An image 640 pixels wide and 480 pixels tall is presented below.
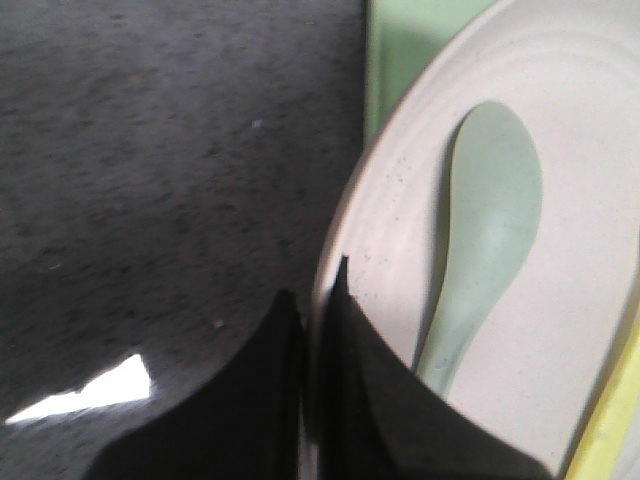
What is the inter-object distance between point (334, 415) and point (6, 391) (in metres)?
0.13

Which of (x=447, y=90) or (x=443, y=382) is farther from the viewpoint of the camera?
(x=443, y=382)

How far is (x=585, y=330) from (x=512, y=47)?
0.395ft

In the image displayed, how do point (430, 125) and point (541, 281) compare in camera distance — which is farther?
point (541, 281)

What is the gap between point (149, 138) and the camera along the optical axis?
0.20 metres

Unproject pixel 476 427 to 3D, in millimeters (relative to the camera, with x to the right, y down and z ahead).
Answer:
(22, 29, 69)

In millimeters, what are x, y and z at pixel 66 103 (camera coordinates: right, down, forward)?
(-95, -43, 185)

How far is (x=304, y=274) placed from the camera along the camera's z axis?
0.23 meters

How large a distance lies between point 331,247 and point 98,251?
109 millimetres

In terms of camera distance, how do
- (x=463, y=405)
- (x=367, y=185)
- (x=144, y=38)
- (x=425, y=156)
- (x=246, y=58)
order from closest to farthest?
1. (x=367, y=185)
2. (x=425, y=156)
3. (x=463, y=405)
4. (x=144, y=38)
5. (x=246, y=58)

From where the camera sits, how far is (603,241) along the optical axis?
0.651 ft

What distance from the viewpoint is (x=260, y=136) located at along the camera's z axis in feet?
0.74

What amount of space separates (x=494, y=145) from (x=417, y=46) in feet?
0.43

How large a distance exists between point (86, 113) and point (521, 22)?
15.6 cm

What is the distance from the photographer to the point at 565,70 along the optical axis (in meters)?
0.17

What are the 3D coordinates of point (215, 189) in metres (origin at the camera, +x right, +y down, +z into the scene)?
(-0.046, -0.012, 0.212)

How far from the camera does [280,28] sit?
0.771 ft

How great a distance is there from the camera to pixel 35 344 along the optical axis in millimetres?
174

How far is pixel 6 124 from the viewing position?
0.572 ft

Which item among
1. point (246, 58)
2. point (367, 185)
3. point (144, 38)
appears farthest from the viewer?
point (246, 58)

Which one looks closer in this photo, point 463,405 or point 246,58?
point 463,405

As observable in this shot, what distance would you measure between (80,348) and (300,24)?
17.3cm

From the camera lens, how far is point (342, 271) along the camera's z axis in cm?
11.9
